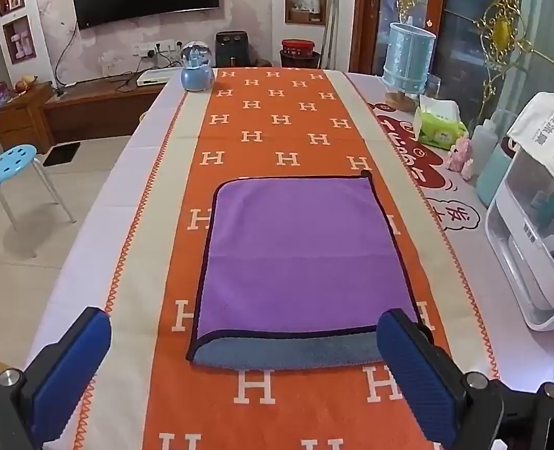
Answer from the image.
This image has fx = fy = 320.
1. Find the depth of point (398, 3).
112.6 cm.
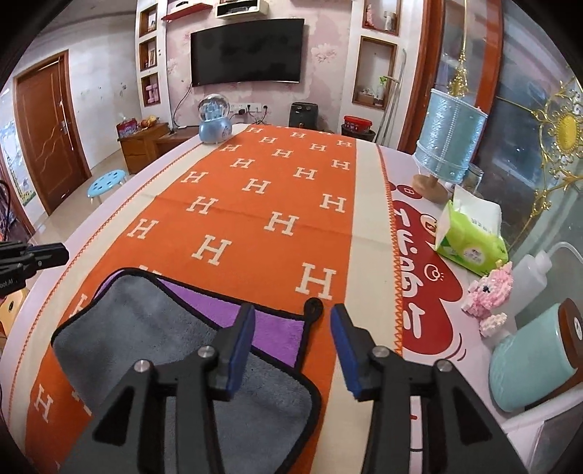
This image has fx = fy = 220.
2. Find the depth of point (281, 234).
32.3 cm.
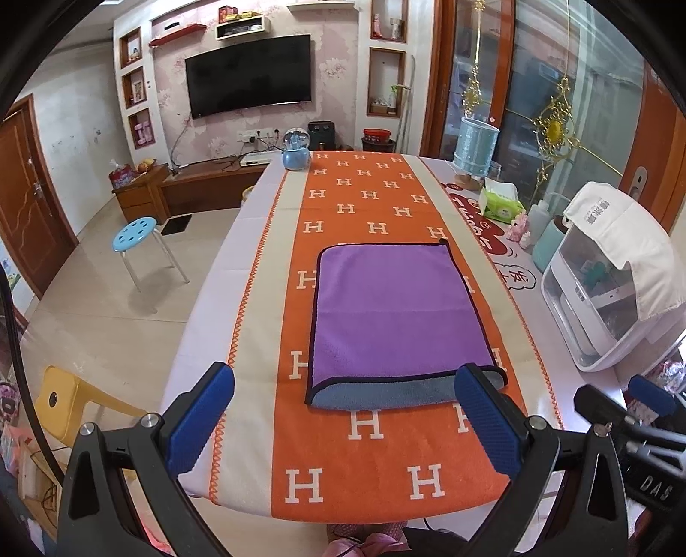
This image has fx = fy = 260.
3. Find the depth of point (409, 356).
37.6 cm.
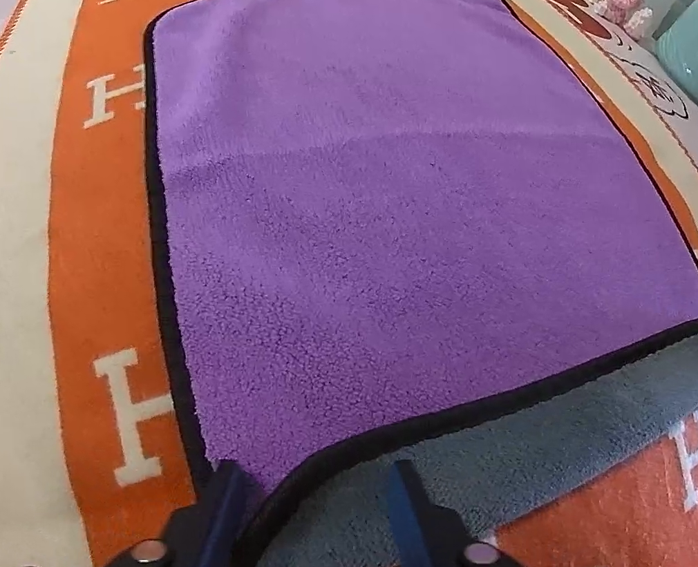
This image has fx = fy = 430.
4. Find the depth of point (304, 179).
17.0 cm.
